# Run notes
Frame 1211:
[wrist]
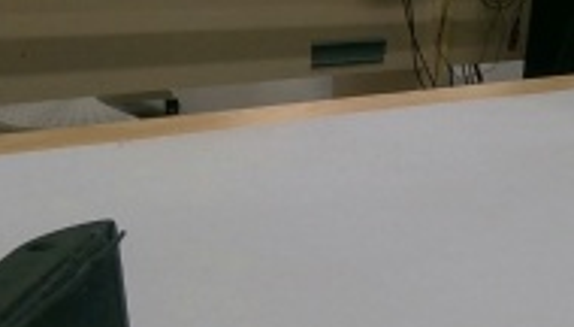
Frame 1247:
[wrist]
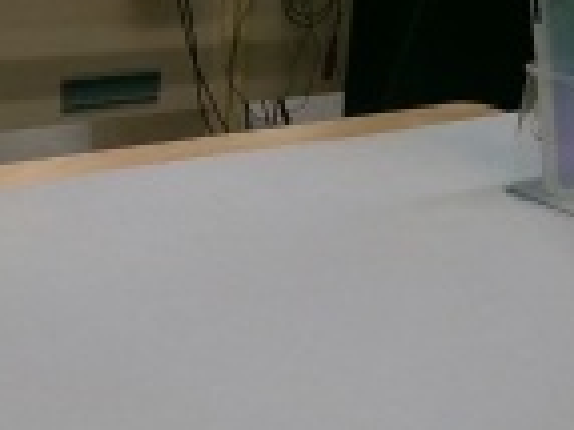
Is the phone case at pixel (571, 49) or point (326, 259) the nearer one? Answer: point (326, 259)
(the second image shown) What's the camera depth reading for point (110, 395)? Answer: approximately 29.3 cm
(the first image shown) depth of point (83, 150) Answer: approximately 44.4 cm
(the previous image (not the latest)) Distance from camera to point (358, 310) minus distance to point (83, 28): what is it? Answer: approximately -116.9 cm
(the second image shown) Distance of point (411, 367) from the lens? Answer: approximately 33.6 cm
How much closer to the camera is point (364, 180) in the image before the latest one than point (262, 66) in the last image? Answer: 147.5 cm
